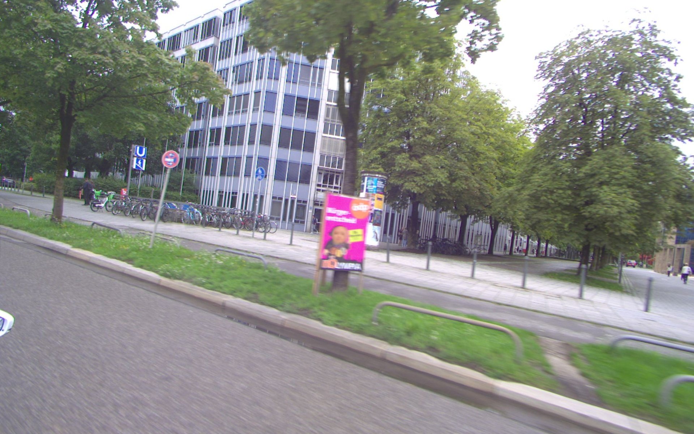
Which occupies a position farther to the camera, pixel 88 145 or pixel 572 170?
pixel 88 145

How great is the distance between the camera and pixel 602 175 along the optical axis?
1510 cm

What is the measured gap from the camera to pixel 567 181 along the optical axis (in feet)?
55.9

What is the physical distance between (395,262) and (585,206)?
36.6 feet

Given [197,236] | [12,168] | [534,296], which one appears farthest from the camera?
[12,168]

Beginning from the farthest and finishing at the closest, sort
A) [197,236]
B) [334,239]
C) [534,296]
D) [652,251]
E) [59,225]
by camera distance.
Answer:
1. [652,251]
2. [197,236]
3. [59,225]
4. [534,296]
5. [334,239]

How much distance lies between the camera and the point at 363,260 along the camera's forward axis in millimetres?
6165

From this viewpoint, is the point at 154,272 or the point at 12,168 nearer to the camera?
the point at 154,272

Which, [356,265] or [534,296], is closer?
[356,265]

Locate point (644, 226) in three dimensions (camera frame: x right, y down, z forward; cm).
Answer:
(1346, 1, 1623)

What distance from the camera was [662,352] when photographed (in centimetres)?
514

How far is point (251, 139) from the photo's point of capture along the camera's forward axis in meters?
35.1

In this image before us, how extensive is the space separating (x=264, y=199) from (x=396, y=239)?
13771 millimetres

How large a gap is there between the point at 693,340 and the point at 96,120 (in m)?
15.7

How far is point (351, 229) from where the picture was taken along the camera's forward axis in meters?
6.06

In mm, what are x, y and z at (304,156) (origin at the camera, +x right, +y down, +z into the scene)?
(-4330, -6622, 35071)

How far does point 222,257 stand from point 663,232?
2116cm

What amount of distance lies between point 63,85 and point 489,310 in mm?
11876

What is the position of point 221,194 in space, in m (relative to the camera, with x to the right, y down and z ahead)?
(-13.35, -3.33, 37.60)

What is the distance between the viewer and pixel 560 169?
55.2ft

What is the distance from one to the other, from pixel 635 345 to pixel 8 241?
566 inches

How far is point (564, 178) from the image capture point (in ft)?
55.1

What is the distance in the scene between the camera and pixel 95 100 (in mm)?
11688
